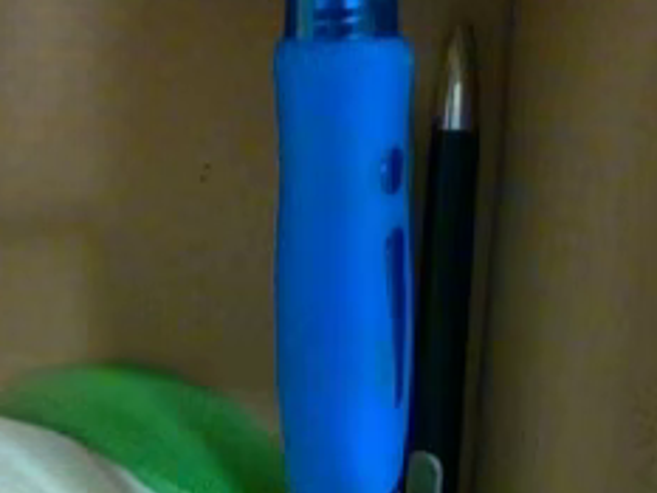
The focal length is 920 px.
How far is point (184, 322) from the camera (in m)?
0.185
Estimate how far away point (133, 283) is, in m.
0.183
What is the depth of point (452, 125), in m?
0.171
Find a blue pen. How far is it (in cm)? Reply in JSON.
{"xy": [342, 52], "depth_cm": 7.4}
